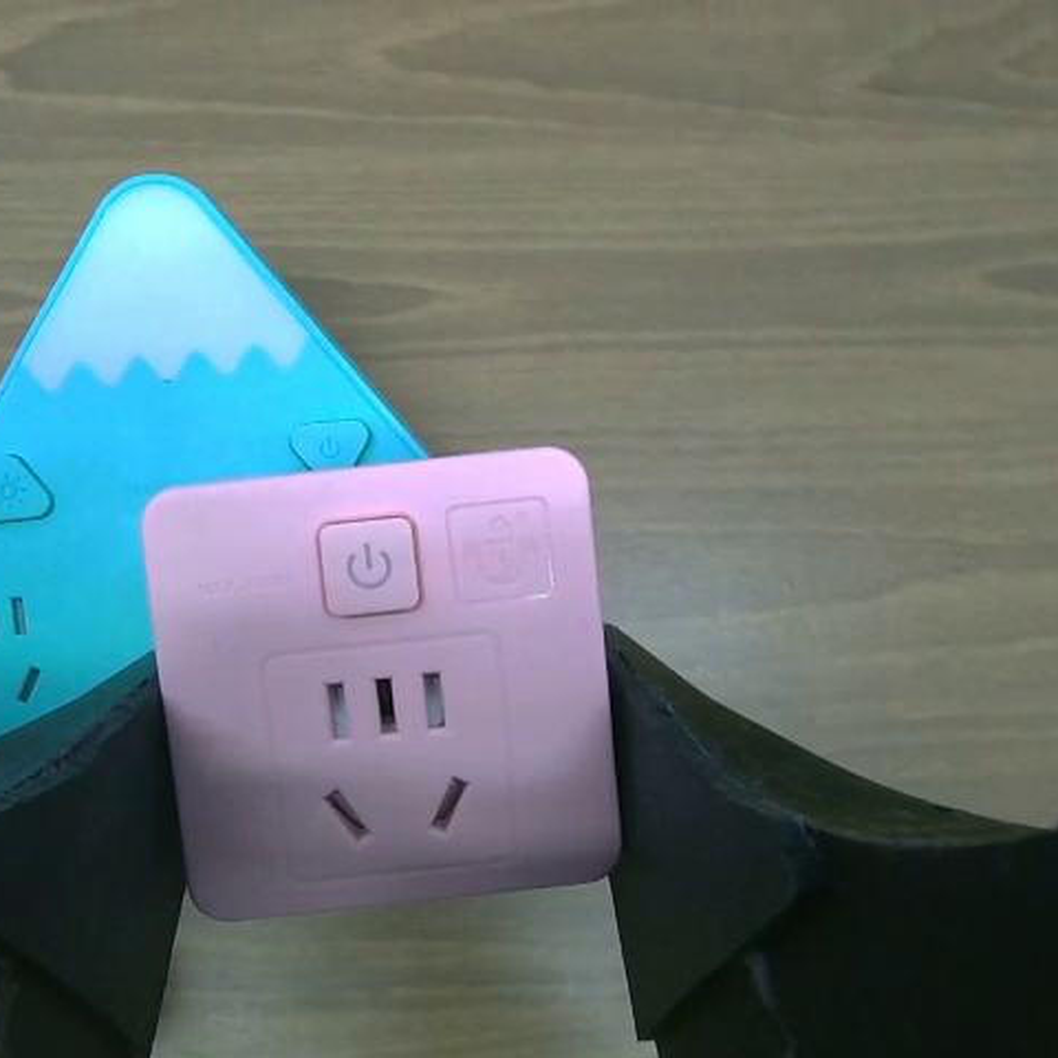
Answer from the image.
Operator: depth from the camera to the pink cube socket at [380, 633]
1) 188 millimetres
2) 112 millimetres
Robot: 2)
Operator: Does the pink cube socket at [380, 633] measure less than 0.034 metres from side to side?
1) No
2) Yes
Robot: 1)
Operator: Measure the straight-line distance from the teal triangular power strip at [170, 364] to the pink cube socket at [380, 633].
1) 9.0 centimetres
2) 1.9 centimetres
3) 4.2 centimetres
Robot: 1)
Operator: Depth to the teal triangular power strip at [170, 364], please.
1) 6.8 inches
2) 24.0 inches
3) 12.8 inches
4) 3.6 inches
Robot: 1)
